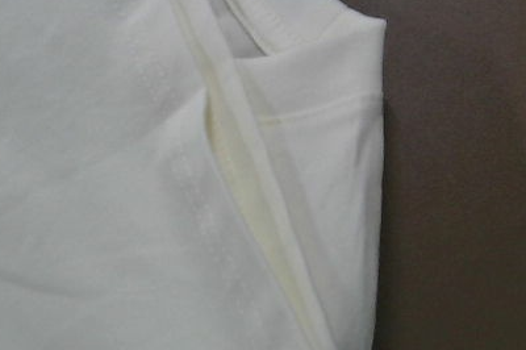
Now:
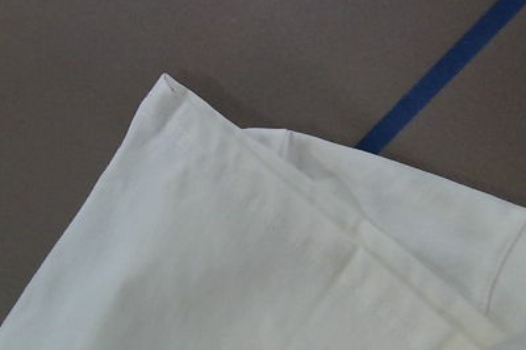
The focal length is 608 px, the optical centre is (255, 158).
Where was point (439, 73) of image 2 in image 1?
out of view
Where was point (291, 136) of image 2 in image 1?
out of view
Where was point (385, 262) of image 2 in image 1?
out of view
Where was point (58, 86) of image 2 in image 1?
out of view
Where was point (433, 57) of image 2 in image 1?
out of view
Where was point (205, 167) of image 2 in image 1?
out of view
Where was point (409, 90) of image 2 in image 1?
out of view
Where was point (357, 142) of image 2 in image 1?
out of view
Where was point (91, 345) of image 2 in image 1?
out of view
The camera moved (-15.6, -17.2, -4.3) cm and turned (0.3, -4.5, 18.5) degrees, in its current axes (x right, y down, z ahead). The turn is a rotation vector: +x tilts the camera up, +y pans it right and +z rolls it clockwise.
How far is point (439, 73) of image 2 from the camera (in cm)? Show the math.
Match in image 1: out of view, so can't triangulate
Depth by eye ≈ 27.4 cm
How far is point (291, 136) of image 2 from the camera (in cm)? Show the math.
Match in image 1: out of view, so can't triangulate
Depth by eye ≈ 28.6 cm
